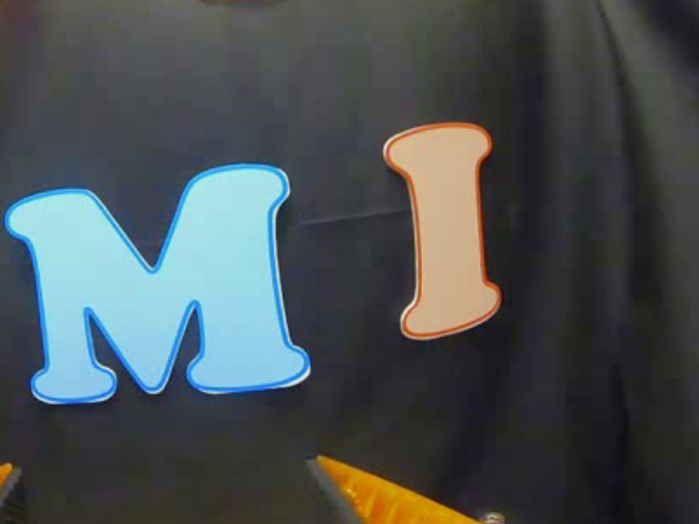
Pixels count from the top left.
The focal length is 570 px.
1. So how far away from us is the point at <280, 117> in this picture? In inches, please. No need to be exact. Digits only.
26
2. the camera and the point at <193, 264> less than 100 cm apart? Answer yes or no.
yes
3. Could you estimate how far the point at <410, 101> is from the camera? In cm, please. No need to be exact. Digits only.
70
